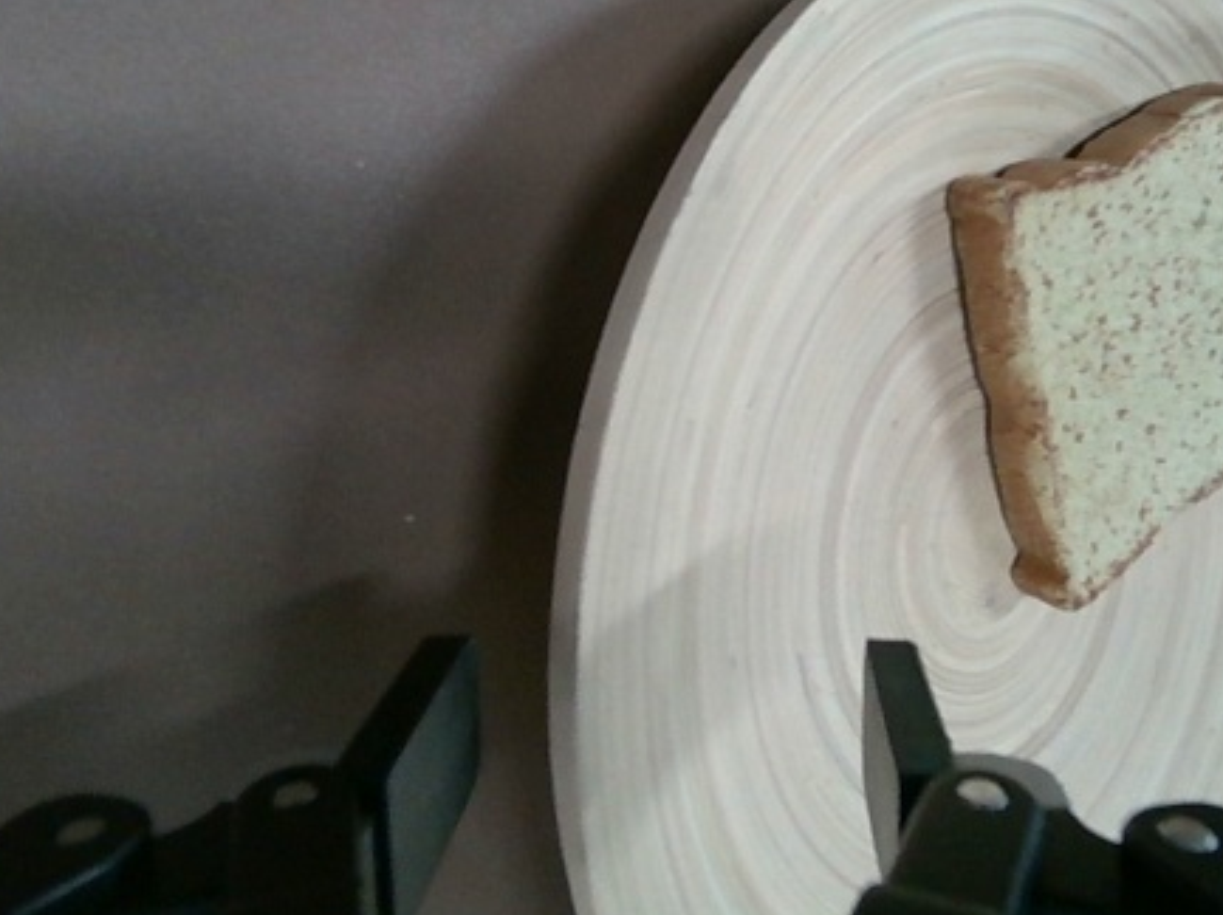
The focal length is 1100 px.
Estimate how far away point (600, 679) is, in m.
0.17
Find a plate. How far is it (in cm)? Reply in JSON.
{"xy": [778, 506], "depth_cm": 23.0}
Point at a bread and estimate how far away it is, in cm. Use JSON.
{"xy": [1167, 280], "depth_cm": 28.5}
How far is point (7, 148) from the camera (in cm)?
15.7
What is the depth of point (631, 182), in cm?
23.1
